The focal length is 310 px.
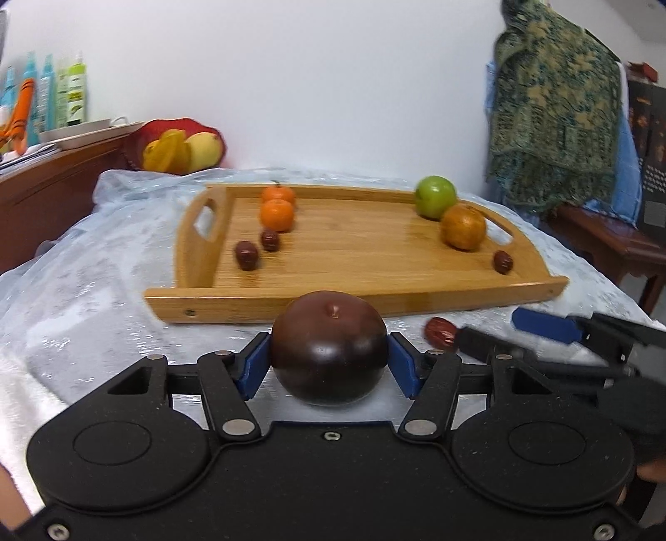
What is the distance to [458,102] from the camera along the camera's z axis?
2.353ft

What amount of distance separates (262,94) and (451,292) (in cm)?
65.7

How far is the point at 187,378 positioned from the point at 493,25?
102.4 centimetres

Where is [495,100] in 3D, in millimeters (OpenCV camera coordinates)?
(455, -449, 690)

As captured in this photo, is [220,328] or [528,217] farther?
[528,217]

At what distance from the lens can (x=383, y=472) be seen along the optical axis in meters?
0.05

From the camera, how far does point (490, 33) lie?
618mm

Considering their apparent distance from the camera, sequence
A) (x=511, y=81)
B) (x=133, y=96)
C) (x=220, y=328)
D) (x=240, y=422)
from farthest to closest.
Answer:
(x=511, y=81) > (x=133, y=96) > (x=220, y=328) > (x=240, y=422)

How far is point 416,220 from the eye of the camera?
395 millimetres

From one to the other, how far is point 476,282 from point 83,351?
30.8 cm

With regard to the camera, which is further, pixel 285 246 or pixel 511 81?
pixel 511 81

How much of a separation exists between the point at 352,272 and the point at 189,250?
0.14 meters

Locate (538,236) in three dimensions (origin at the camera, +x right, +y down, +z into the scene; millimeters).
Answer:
(365, -45, 461)

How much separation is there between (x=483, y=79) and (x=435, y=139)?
0.25 metres

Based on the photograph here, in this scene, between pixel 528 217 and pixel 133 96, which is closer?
pixel 133 96

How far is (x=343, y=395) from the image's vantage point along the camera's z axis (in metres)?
0.13

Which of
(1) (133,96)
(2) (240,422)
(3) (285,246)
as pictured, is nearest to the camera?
(2) (240,422)

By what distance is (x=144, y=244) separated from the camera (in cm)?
29.0

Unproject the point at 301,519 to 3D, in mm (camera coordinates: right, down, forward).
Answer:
(-5, 41, 37)

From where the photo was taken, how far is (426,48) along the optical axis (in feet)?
2.10

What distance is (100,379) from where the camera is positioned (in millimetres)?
148

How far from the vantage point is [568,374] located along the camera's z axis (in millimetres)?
101

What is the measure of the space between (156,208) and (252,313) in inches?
11.09
